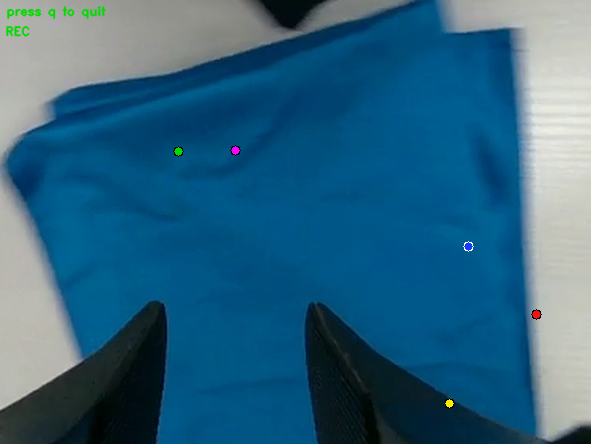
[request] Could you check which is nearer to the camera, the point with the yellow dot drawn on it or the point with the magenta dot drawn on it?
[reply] The point with the yellow dot drawn on it
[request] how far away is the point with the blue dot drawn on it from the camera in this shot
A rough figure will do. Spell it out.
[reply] Thirty-two centimetres
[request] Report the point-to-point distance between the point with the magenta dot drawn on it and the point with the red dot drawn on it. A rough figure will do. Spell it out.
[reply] Eighteen centimetres
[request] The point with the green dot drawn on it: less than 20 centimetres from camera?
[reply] Nope
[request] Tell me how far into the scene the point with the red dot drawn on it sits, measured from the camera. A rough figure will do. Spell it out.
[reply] Thirty-two centimetres
